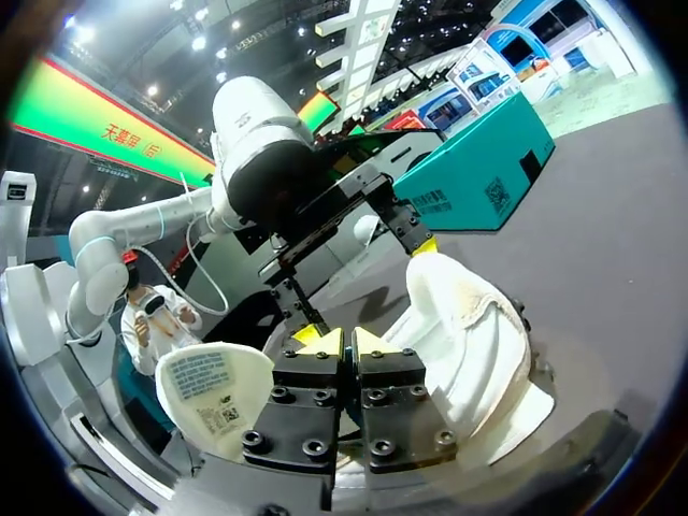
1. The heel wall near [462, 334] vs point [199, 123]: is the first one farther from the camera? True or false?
false
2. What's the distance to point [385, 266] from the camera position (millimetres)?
569 millimetres
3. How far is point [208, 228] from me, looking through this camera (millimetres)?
566 millimetres
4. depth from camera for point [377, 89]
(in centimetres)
651.3 centimetres
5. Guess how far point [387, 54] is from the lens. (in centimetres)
589.3 centimetres
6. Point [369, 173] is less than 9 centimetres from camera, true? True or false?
false
